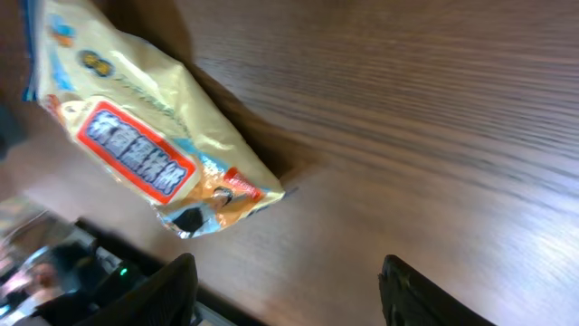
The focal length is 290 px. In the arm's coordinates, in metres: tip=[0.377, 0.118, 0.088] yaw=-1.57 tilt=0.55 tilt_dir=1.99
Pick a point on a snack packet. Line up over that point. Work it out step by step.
Snack packet: pixel (129, 104)
Spot straight below the gripper: (375, 131)
Error right in the image ≈ -0.168 m
Error up in the image ≈ -0.010 m (measured parallel to the ground, though from here the point appears above the landing spot)
Image right, in the arm's axes = (cos(yaw), sin(yaw)) = (cos(-1.57), sin(-1.57)) = (0.001, -1.000)
Image up, in the arm's axes = (-sin(yaw), cos(yaw)) = (1.000, 0.001)
Move = error right × image right + error up × image up = -0.168 × (0.001, -1.000) + (-0.010) × (1.000, 0.001) = (-0.010, 0.168) m
Target = tip + move = (0.377, 0.118) + (-0.010, 0.168) = (0.367, 0.286) m
Distance to move = √((-0.010)² + 0.168²) = 0.168 m
Lined up already (within 0.02 m)? 0.168 ≥ 0.02, so no
